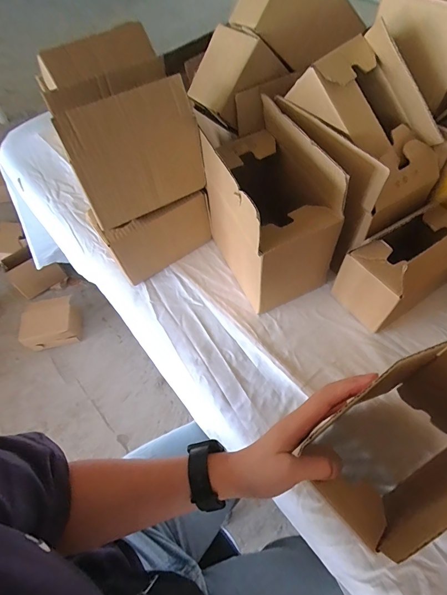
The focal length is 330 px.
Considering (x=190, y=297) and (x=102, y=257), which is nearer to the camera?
(x=190, y=297)

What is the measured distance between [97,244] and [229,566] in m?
0.594

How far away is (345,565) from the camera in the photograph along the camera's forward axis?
0.390 metres

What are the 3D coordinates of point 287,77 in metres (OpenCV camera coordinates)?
(0.101, -0.351, 0.533)

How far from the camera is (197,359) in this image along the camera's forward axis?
1.714 feet

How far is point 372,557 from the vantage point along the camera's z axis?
1.253ft

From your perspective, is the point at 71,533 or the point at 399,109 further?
the point at 399,109

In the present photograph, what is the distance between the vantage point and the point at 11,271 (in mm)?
1238

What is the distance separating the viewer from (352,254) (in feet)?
1.538

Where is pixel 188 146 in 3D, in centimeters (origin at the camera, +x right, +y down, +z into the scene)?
(-5.2, -22.3, 49.2)

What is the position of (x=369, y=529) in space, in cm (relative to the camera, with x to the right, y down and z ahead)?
(12.0, 19.0, 27.3)

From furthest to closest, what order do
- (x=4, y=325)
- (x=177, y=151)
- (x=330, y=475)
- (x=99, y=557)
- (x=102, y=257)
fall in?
(x=4, y=325) > (x=102, y=257) > (x=177, y=151) > (x=99, y=557) > (x=330, y=475)

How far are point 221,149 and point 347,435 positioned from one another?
1.533 feet

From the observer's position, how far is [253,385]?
1.646ft

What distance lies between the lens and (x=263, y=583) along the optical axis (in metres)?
0.468

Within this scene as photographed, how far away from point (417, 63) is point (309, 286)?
0.339 meters

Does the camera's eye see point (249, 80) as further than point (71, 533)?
Yes

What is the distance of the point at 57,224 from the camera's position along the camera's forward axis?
1.093 metres

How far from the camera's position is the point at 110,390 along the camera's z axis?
113.4 cm

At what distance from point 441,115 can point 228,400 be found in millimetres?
491

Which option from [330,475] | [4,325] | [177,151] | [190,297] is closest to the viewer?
[330,475]

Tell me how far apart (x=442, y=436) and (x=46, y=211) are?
1105 mm

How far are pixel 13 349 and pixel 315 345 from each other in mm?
1185
